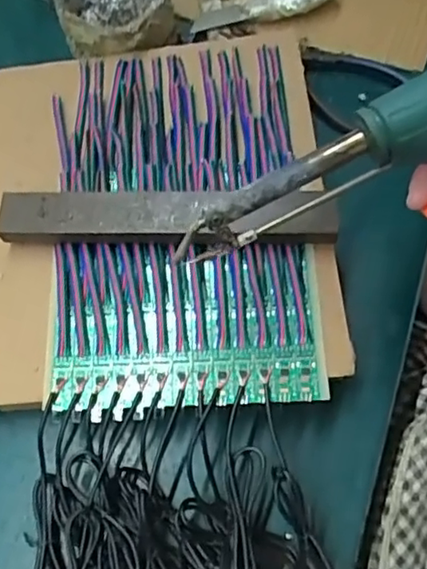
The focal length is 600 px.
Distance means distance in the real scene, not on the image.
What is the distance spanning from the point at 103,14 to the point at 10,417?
0.30 metres

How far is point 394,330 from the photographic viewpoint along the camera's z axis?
0.39 meters

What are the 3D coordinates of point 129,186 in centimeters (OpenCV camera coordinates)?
(-5.7, -6.5, 40.4)

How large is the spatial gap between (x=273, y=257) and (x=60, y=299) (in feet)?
0.45

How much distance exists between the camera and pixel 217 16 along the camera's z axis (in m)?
0.50

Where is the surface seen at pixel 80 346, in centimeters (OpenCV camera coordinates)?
(-8.2, 3.8, 36.3)

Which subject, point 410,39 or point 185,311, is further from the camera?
point 410,39

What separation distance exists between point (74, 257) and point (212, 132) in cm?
12.6

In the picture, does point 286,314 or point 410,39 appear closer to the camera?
point 286,314

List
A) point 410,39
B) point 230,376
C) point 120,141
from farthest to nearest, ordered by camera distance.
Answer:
point 410,39 > point 120,141 > point 230,376

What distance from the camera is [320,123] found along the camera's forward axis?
473 millimetres

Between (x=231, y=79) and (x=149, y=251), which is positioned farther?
(x=231, y=79)

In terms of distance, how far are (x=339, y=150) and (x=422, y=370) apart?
25.8 cm

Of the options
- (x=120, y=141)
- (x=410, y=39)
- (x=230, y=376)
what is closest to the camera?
(x=230, y=376)

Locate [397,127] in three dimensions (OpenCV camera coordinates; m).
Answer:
(0.082, -0.070, 0.275)

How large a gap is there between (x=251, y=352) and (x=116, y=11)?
28.1 cm

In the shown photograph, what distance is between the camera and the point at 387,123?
0.28 meters

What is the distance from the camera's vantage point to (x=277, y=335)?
0.36 metres

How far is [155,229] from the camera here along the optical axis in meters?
0.37

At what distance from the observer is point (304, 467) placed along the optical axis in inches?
14.65

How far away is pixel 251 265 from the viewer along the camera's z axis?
1.224 feet

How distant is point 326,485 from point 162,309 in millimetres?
147

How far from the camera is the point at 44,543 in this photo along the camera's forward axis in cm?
34.4
